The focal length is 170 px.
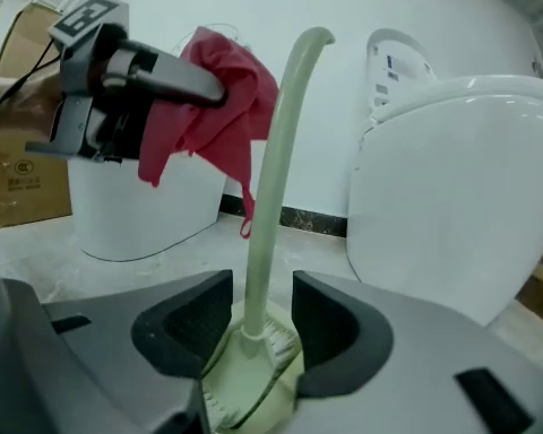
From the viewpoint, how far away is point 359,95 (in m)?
0.61

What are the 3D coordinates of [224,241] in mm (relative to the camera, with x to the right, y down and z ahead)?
(-155, 83, 558)

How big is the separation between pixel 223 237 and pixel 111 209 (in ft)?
1.19

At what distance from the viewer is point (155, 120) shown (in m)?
0.12

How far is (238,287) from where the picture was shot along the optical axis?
0.35 meters

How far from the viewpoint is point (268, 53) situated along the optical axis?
617 mm

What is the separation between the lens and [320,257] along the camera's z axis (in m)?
0.57

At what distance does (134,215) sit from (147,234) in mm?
64

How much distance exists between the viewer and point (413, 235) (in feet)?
0.90

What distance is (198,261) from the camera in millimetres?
414

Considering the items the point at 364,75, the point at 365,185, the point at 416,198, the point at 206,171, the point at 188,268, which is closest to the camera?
the point at 416,198

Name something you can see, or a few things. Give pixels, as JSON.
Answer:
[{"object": "pale green toilet brush", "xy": [274, 178]}, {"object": "matching holder", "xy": [272, 410]}]

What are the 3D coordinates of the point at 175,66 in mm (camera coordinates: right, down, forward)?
(-77, -120, 93)

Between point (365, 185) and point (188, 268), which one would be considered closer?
point (188, 268)

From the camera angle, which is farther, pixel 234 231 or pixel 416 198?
pixel 234 231

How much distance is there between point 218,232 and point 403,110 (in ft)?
2.13

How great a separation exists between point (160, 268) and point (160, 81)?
37.7 centimetres

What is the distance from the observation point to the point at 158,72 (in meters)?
0.09
